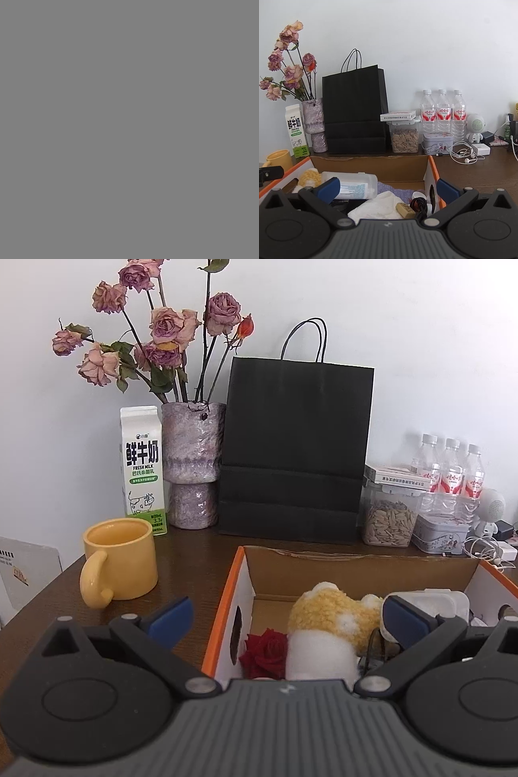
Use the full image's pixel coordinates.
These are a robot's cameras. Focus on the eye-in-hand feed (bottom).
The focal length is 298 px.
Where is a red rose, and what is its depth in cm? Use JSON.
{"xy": [267, 651], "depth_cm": 23.4}
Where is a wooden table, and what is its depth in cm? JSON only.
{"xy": [195, 554], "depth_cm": 46.2}
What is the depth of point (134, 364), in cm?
44.3
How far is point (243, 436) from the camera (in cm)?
50.2
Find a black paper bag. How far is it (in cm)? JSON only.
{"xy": [296, 450], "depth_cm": 50.7}
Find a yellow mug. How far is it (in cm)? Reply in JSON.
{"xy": [117, 560], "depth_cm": 30.1}
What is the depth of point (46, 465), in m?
0.614
